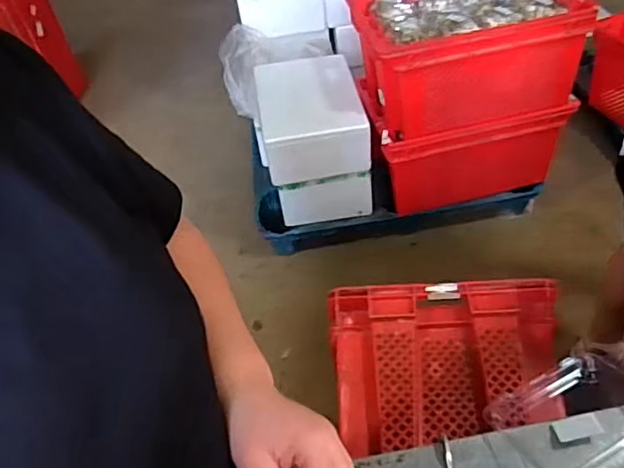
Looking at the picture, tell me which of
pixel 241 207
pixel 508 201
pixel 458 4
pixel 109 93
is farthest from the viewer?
pixel 109 93

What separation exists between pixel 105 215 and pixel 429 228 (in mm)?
1497

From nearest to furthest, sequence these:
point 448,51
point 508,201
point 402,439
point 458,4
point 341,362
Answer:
point 402,439 → point 341,362 → point 448,51 → point 458,4 → point 508,201

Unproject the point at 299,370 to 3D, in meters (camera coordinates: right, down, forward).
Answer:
(-0.030, 0.360, 1.533)

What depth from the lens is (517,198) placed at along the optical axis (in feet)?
5.766

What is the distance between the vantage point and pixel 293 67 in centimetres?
175.3

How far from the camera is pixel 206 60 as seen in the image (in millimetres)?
2567

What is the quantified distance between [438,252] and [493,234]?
193 mm

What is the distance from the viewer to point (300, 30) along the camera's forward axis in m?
1.914

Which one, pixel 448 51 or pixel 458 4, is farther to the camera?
pixel 458 4

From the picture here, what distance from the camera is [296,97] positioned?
65.48 inches

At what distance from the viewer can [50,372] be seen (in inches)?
12.88

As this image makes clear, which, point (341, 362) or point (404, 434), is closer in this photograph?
point (404, 434)

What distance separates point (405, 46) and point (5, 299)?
1.233 meters

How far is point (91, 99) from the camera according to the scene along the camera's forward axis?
7.872ft

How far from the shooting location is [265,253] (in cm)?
190.7

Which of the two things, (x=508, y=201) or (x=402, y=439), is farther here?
(x=508, y=201)

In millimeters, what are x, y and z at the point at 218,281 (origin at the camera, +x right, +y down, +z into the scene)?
(-83, 42, 524)

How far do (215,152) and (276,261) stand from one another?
66.0 cm

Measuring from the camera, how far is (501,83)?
1457mm

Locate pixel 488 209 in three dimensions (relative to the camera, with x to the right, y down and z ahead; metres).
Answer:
(0.569, -0.078, 1.780)

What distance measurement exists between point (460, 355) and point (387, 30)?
0.906m

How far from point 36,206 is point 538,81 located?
4.622 feet
